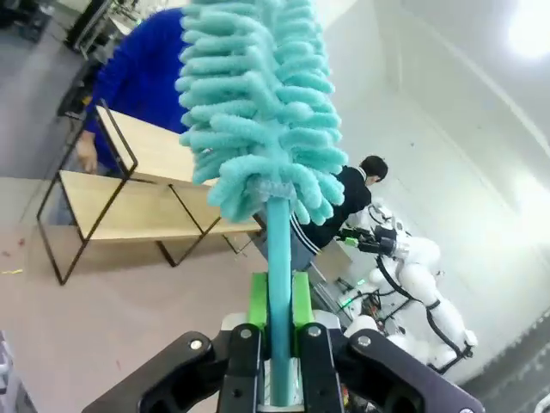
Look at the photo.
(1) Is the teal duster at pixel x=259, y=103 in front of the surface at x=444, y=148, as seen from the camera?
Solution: yes
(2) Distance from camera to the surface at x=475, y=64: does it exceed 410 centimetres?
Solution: no
